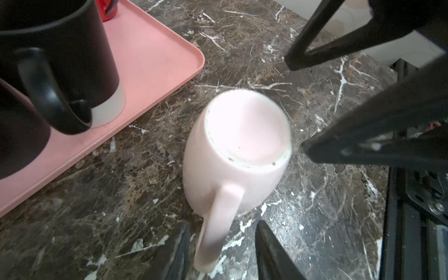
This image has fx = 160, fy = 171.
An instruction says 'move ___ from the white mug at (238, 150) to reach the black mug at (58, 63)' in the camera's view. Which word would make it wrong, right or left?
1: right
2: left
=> 1
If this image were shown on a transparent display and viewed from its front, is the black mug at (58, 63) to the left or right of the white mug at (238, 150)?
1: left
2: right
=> 1
